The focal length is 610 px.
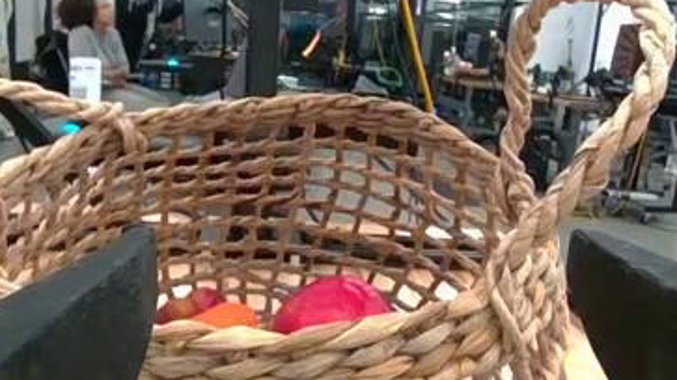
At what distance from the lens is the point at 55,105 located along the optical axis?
33.0 cm

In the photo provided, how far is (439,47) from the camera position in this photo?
5.808m

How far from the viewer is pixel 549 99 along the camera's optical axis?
213.63 inches

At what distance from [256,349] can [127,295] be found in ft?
0.230

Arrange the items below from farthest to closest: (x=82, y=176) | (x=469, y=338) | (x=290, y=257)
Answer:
(x=290, y=257) > (x=82, y=176) > (x=469, y=338)

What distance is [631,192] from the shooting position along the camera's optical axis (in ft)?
16.034

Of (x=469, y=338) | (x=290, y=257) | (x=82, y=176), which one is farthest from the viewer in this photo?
(x=290, y=257)

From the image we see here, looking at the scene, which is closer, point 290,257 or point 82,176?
point 82,176

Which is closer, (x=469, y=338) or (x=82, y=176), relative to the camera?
(x=469, y=338)

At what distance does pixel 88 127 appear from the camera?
34.7cm

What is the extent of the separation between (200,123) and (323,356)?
0.242m

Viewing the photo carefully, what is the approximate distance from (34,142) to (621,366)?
721 millimetres

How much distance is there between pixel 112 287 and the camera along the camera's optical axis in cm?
8.5

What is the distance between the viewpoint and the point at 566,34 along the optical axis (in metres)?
5.618

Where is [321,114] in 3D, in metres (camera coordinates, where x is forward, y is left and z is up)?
(0.399, 0.012, 0.050)

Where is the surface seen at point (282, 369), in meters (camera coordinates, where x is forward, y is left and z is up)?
(0.155, 0.014, -0.045)

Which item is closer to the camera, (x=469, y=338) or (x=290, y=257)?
(x=469, y=338)

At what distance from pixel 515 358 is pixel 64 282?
0.413ft

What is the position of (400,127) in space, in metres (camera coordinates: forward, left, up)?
(0.404, -0.040, 0.042)

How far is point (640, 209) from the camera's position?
15.505 feet

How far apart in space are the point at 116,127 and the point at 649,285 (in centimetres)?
31.8

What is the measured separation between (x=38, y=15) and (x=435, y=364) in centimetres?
606.8

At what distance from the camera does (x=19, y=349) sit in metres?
0.065
